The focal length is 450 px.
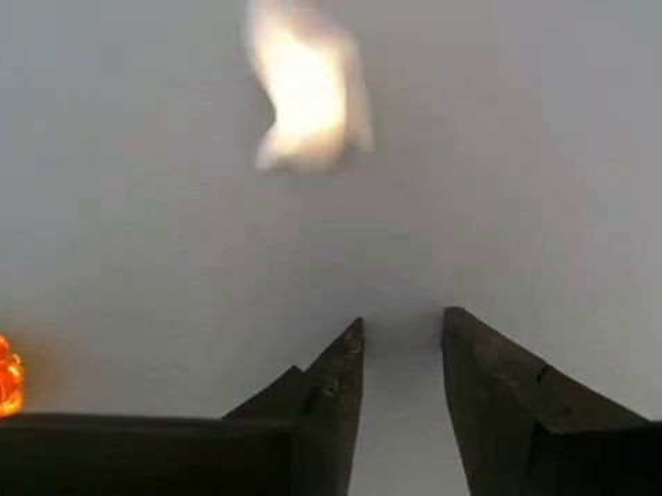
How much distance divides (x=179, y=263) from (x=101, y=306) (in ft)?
0.067

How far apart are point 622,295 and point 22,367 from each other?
149mm

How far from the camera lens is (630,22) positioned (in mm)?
113

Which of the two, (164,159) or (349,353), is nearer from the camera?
(349,353)

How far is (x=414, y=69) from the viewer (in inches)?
4.30

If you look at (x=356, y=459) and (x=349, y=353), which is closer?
(x=349, y=353)

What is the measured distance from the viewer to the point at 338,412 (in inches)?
2.60

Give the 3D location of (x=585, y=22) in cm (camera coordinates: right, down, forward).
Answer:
(6.6, -5.8, 11.2)

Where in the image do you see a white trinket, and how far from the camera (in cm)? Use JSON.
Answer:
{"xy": [306, 90], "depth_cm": 10.7}

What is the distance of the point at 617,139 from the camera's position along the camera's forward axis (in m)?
0.114

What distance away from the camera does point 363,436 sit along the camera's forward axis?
0.361ft

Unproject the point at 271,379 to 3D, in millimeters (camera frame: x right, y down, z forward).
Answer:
(-14, 32, 108)

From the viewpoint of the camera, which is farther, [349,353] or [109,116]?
[109,116]

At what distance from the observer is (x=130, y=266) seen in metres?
0.105

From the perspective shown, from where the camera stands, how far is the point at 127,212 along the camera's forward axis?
4.13 inches

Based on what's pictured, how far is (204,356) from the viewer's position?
10.7cm

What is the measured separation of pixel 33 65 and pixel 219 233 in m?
0.056

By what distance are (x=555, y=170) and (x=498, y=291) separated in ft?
0.113
